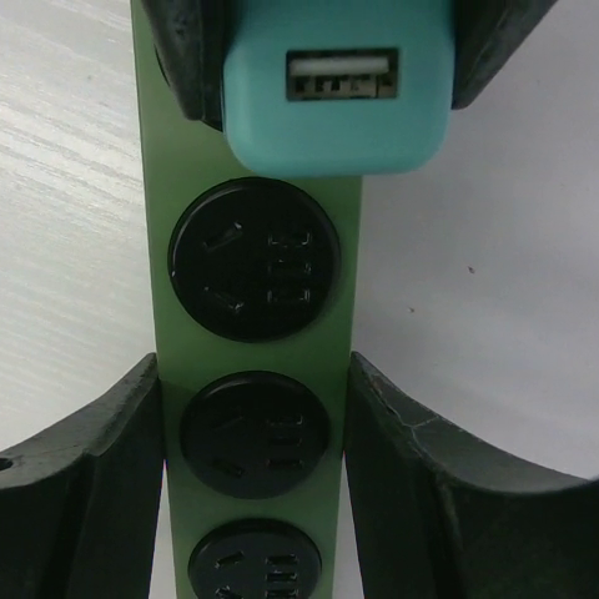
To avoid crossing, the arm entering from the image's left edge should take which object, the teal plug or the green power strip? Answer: the green power strip
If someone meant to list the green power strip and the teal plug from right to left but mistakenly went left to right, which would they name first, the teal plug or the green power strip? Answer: the green power strip
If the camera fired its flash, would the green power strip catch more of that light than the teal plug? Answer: no
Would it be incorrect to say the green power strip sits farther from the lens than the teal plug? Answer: no
